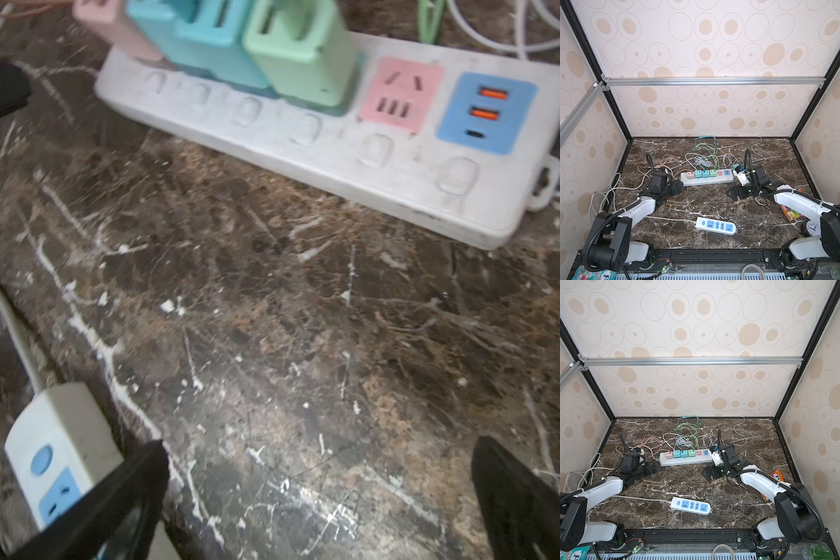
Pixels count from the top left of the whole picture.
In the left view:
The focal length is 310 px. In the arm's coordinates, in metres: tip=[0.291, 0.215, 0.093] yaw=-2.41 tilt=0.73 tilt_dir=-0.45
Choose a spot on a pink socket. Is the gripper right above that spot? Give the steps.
Pink socket: at (400, 94)
Going straight down, the gripper lands at: (363, 406)
Error right in the image ~ 0.029 m
Error up in the image ~ 0.150 m
Image right, in the arm's axes = (cos(yaw), sin(yaw)) = (cos(-2.41), sin(-2.41)) = (-0.744, -0.668)
Image up, in the arm's axes = (-sin(yaw), cos(yaw)) = (0.668, -0.744)
Move = error right * image right + error up * image up = 0.029 * (-0.744, -0.668) + 0.150 * (0.668, -0.744) = (0.079, -0.131) m
Target = tip + move = (0.291, 0.215) + (0.079, -0.131) = (0.370, 0.084) m
Length of the move = sqrt(0.079**2 + (-0.131)**2) = 0.153 m
Lined up (within 0.02 m)? 0.153 >= 0.02, so no
